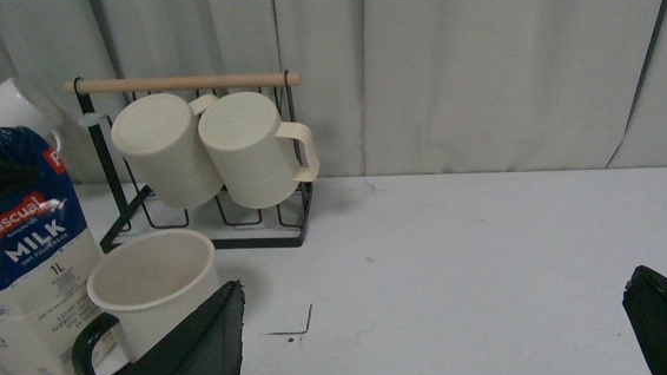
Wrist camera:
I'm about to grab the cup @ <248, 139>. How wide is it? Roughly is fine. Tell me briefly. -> The width of the cup @ <248, 139> is 9 cm.
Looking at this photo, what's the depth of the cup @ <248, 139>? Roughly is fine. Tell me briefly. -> In this image, the depth of the cup @ <248, 139> is roughly 42 cm.
